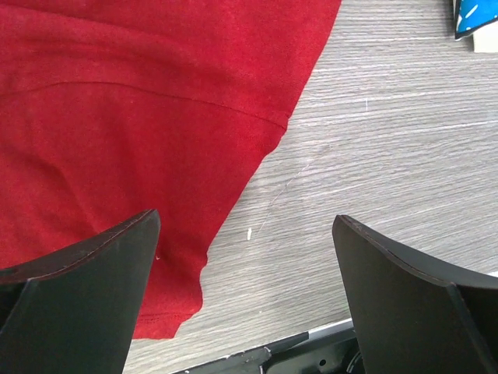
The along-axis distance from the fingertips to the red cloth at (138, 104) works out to 64 mm.
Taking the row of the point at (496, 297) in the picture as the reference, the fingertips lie above it.
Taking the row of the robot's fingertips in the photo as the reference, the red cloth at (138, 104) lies above it.
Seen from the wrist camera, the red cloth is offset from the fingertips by 61 mm left.
